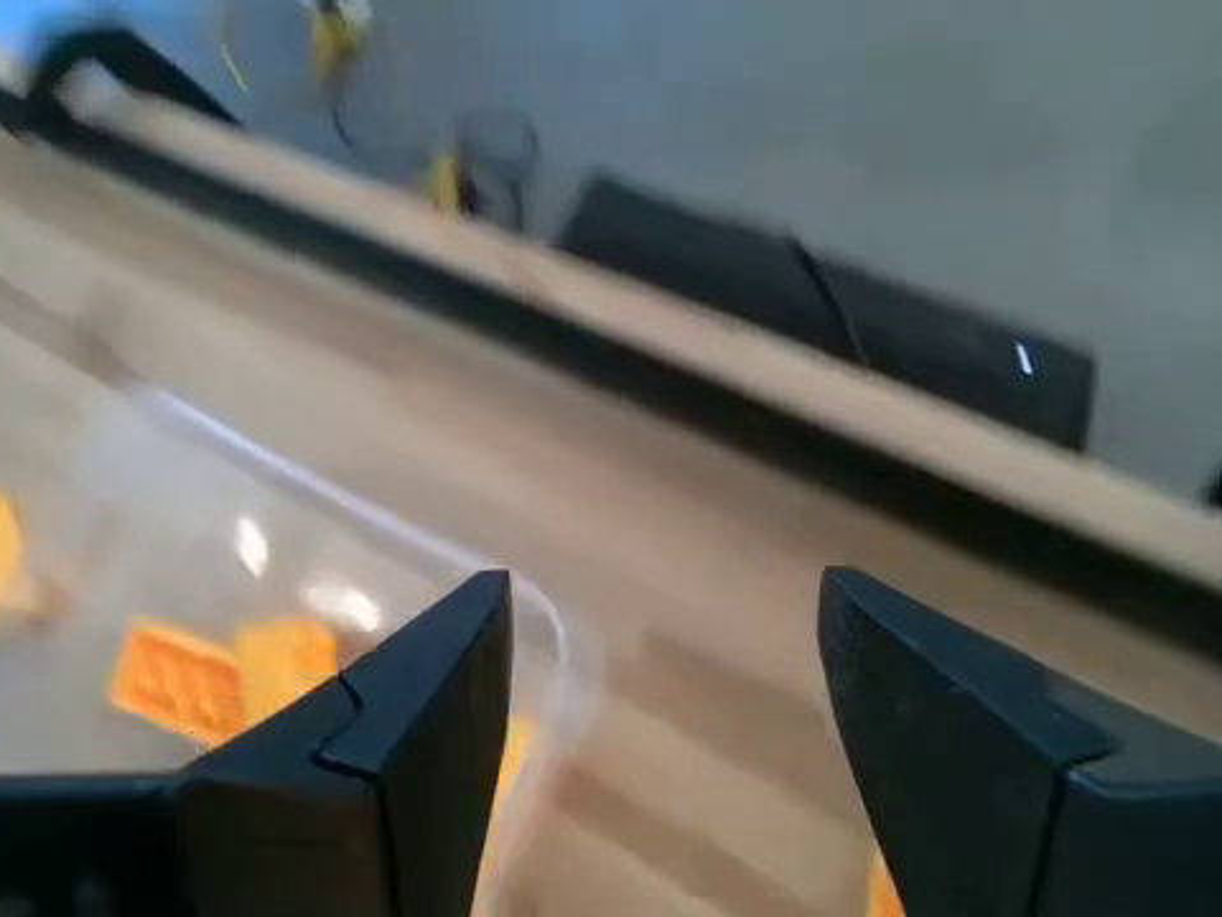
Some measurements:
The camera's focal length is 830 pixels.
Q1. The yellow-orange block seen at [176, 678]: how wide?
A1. Roughly 3.6 centimetres.

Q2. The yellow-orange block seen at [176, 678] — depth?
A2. Roughly 31.9 centimetres.

